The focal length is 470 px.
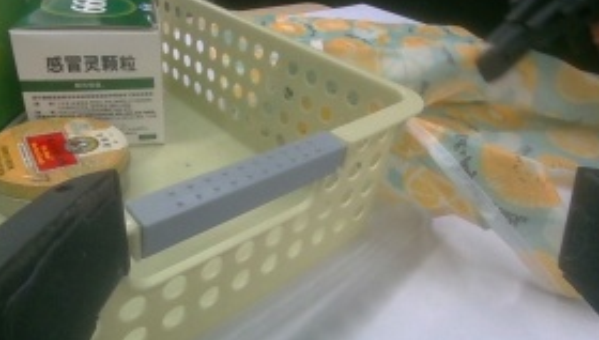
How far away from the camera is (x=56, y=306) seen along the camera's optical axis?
7.1 centimetres

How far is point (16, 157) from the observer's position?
23.2 cm

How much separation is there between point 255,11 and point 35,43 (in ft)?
1.637

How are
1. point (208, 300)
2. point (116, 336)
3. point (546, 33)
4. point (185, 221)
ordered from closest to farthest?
point (185, 221)
point (116, 336)
point (208, 300)
point (546, 33)

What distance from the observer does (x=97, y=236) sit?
8.4 centimetres

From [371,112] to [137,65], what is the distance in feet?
0.453

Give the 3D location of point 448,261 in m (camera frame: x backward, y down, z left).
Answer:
(-0.245, 0.048, -0.078)

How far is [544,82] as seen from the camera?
1.173 ft

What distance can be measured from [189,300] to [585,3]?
1.021ft

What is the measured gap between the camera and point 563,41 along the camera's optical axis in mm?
346

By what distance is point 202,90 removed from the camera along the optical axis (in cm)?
33.0

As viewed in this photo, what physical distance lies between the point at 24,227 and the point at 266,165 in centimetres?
8.2

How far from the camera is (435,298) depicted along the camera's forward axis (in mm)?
223

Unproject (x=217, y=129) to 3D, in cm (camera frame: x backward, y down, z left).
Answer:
(-32.6, -2.9, 5.8)

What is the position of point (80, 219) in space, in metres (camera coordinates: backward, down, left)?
(-0.079, 0.008, 0.037)

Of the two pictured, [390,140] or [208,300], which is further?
[390,140]

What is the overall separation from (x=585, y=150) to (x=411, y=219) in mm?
164

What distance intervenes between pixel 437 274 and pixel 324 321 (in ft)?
0.227

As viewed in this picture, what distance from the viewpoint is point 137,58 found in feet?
0.868

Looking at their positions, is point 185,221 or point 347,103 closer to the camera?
point 185,221

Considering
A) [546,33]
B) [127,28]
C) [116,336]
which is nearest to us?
[116,336]

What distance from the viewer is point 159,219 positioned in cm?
11.8
